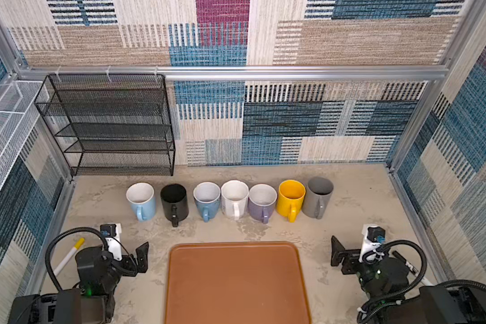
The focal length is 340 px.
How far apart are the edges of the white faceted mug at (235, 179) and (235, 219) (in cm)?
12.9
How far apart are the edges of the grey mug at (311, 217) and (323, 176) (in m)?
0.134
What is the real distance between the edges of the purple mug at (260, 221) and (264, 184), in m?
0.118
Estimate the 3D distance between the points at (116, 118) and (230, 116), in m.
0.376
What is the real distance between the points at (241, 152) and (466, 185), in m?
0.681
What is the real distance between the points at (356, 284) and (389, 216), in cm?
28.7
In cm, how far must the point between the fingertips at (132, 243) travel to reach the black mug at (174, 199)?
18.0
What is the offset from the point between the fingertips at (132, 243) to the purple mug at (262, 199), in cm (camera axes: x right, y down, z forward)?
38.0, -12.2, 15.4
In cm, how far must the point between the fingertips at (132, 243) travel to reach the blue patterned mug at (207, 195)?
26.9
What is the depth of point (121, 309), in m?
0.908
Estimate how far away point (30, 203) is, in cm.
103.4
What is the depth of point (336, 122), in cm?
114.4
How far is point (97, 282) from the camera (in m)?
0.734
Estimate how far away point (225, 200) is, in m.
1.008
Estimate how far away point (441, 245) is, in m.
1.030
